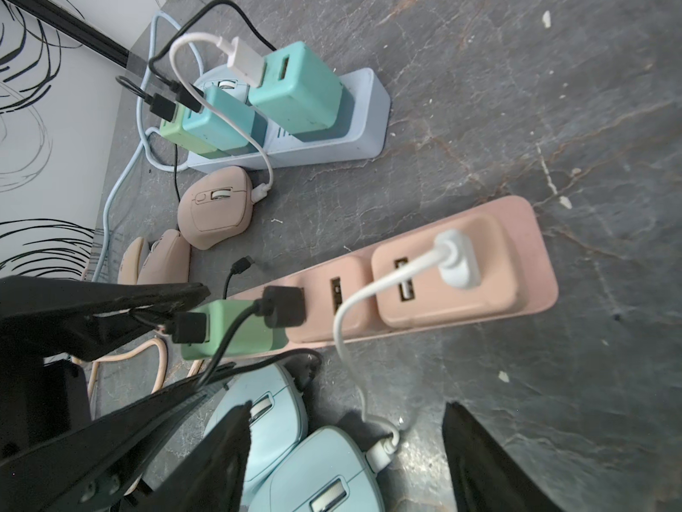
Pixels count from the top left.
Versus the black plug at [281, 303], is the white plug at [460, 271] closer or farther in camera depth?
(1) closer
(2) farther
(1) closer
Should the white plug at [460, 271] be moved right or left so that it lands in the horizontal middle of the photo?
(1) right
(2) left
(2) left
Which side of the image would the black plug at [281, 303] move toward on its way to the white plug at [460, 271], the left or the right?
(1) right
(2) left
(1) right
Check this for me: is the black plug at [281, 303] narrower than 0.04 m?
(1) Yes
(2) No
(1) Yes
